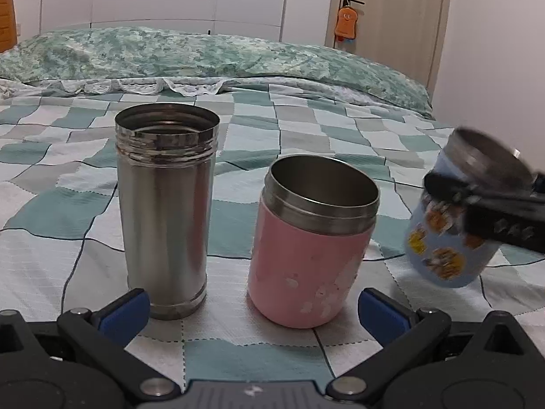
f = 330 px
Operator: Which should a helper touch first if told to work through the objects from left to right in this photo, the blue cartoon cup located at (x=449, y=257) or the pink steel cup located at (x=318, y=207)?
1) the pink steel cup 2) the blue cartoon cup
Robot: 1
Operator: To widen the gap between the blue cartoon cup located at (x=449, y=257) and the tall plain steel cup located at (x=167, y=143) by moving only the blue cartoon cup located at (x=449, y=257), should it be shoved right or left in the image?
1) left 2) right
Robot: 2
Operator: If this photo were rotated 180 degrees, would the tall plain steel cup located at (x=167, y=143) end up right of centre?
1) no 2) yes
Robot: 2
